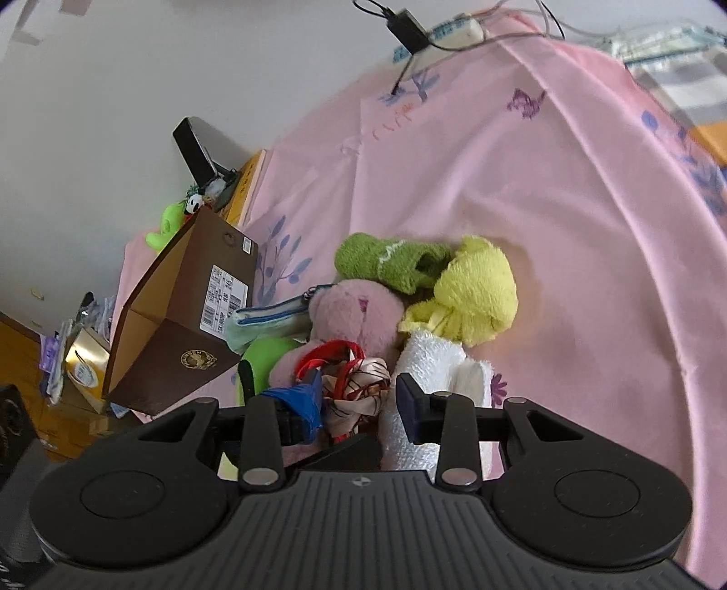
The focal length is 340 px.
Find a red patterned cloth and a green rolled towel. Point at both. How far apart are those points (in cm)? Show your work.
Red patterned cloth: at (358, 379), depth ≈ 18.8 cm
Green rolled towel: at (386, 261), depth ≈ 23.5 cm
Difference in the image plane ≈ 7.4 cm
Depth difference = 23.5 - 18.8 = 4.7 cm
Straight-line distance = √(difference in the image plane² + depth difference²) = √(7.4² + 4.7²) = 8.8 cm
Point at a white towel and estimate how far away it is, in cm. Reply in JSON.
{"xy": [432, 363], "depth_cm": 19.6}
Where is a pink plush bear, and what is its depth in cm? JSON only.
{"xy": [358, 312], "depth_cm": 22.3}
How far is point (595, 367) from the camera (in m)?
0.150
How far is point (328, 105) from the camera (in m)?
0.625
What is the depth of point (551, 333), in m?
0.177
